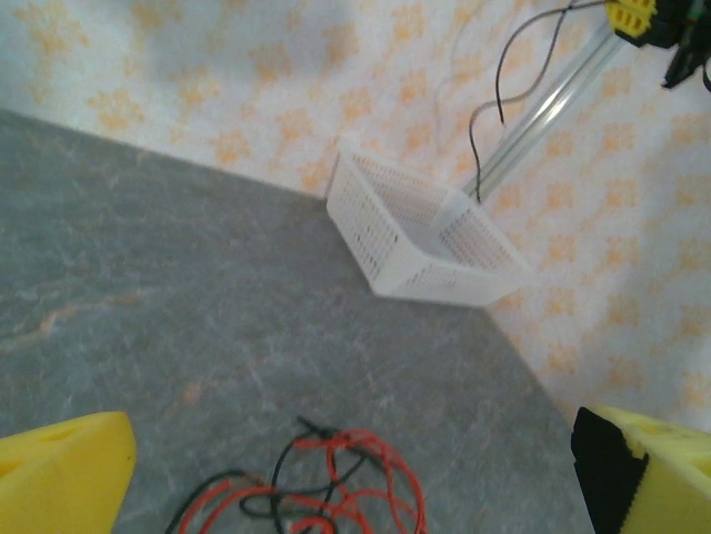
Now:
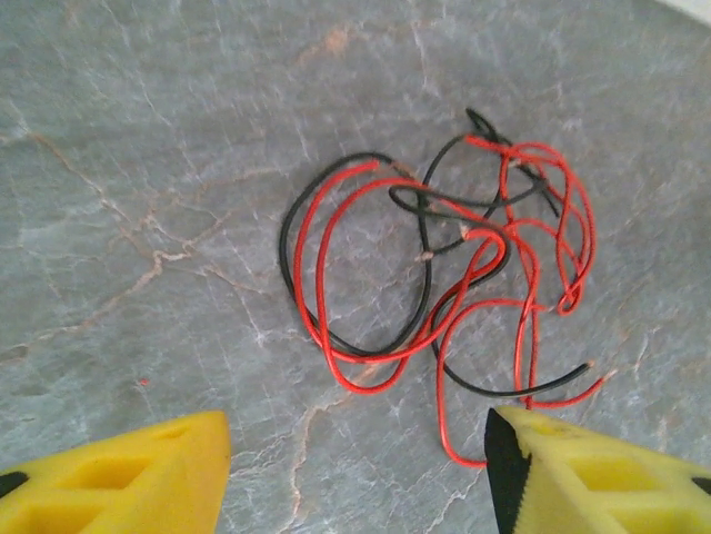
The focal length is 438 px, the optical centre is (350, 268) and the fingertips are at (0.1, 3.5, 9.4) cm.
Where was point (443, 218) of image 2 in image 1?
[287, 516]
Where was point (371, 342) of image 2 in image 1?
out of view
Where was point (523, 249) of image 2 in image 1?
[365, 517]
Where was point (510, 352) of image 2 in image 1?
out of view
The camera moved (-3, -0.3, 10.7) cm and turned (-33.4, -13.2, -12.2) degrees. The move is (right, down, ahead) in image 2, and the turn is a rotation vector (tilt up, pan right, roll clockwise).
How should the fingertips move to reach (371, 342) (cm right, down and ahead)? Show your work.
Match in image 1: out of view, so can't triangulate
Estimated depth ≈ 21.8 cm
Right of the camera = (x − centre x) × depth / focal length = (371 − 350) × 21.8 / 438 = 1.0 cm
Down from the camera = (y − centre y) × depth / focal length = (342 − 268) × 21.8 / 438 = 3.7 cm
From the fingertips = (right, down, depth) − fingertips = (1.0, 3.7, 21.8) − (0.1, 3.5, 9.4) = (0.9, 0.2, 12.4) cm
Between the fingers? no
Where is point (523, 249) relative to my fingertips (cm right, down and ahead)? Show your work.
Match in image 1: (365, 517)
Lens distortion: small
Corrected for the turn = (365, 517) rotated by (33.4, 13.2, 12.2) degrees = (440, 250)
Parallax in x = 440 − 523 = -83 px
Pixels from centre = 440 − 350 = 90 px
Depth = (focal length × move right − pixels from centre × move ahead) / parallax = (438 × (-3) − 90 × 10.7) / (-83) = (-1314 − 963) / (-83) = -2277 / (-83) = 27.4 cm
Right of the camera = (x − centre x) × depth / focal length = (523 − 350) × 27.4 / 438 = 10.8 cm
Down from the camera = (y − centre y) × depth / focal length = (249 − 268) × 27.4 / 438 = -1.2 cm
From the fingertips = (right, down, depth) − fingertips = (10.8, -1.2, 27.4) − (0.1, 3.5, 9.4) = (10.7, -4.7, 18.0) cm
Between the fingers? no
